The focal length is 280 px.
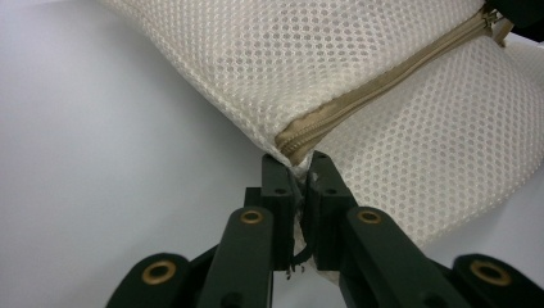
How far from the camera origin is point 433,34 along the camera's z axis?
14.3 centimetres

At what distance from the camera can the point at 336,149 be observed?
0.376 feet

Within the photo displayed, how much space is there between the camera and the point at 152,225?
0.449 ft

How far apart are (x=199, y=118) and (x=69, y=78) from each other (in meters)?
0.094

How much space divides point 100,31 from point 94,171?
0.474ft

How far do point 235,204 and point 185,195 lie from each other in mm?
27

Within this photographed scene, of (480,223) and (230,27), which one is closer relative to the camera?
(230,27)

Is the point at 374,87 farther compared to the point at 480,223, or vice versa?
the point at 480,223

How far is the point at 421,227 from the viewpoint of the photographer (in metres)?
0.099

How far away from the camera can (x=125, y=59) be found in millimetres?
211

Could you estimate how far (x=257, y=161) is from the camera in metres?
0.176

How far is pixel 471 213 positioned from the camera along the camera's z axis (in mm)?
105

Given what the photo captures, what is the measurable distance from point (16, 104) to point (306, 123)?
184 millimetres

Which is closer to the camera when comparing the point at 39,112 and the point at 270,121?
the point at 270,121

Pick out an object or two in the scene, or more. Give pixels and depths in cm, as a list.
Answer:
- zipper (385, 82): 12.1 cm

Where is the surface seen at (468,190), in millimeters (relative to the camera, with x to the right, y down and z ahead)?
(83, 15, 116)

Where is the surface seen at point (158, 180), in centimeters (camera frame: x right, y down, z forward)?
(-6.2, 1.4, 15.2)

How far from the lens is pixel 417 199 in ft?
0.343
